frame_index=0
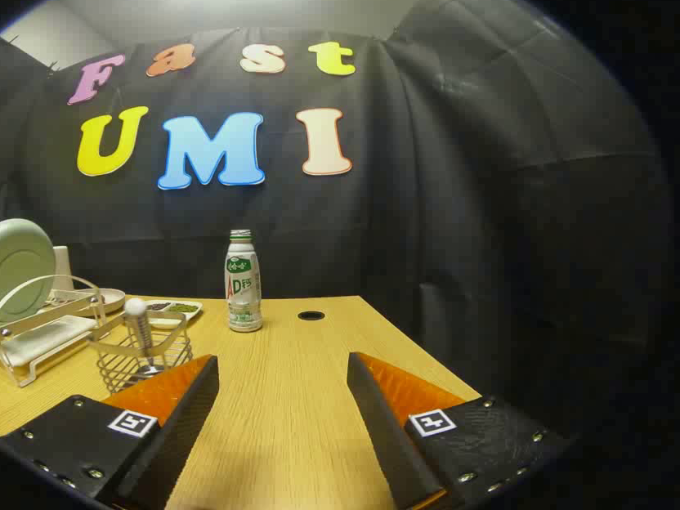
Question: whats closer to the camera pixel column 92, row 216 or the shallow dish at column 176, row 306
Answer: The shallow dish at column 176, row 306.

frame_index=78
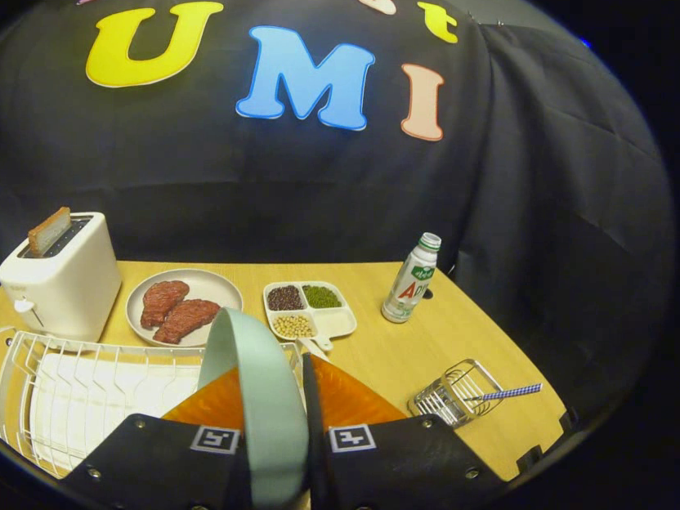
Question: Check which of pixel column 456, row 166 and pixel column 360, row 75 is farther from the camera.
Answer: Pixel column 456, row 166.

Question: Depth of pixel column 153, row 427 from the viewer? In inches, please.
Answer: 2.0 in.

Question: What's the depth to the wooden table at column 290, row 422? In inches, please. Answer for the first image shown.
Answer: 7.4 in.

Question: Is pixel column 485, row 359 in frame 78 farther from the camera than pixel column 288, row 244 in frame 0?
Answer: No.

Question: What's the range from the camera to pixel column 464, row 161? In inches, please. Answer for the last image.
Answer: 34.6 in.

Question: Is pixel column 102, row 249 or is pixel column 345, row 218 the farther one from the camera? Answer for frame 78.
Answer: Pixel column 345, row 218.

